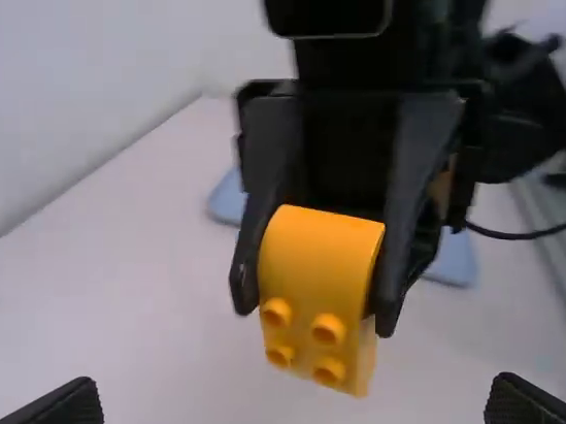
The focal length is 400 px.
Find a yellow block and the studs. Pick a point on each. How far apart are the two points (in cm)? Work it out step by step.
Yellow block: at (314, 278), depth ≈ 10.3 cm
Studs: at (328, 330), depth ≈ 10.3 cm
Offset in the image plane ≈ 1.4 cm
Depth offset = 10.3 - 10.3 = 0.0 cm
Straight-line distance = √(offset in the image plane² + depth offset²) = √(1.4² + 0.0²) = 1.4 cm
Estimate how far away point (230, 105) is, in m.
0.896
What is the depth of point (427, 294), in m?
0.504
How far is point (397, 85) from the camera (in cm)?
15.0
